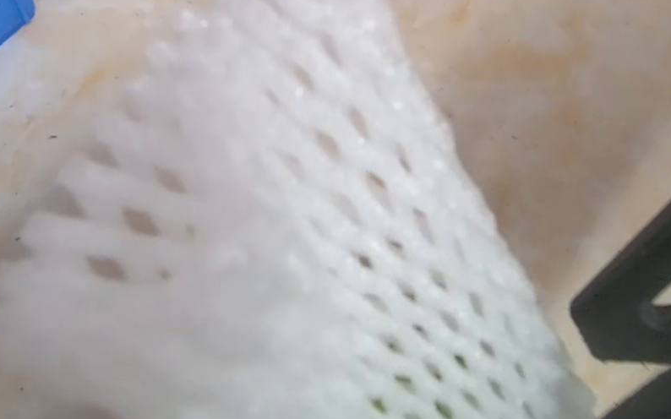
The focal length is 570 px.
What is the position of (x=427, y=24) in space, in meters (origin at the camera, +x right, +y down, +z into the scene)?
(0.046, -0.087, 0.277)

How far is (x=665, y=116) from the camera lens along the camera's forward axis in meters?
0.262

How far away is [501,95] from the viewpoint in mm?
261

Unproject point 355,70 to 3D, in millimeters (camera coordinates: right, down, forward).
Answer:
(3, -17, 71)

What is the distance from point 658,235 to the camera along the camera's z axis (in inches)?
4.30

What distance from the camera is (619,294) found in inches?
4.60

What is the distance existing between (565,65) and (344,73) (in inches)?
9.23

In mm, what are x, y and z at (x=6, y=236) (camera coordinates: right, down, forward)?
(-126, 9, 221)

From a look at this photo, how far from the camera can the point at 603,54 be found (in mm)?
275

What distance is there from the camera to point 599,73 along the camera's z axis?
0.270m

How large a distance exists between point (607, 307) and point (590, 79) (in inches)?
7.14

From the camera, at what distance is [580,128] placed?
0.843 ft

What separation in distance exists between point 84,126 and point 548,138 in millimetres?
204

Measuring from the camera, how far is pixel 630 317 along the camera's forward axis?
0.118 meters

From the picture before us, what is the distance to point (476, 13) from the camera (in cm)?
28.2
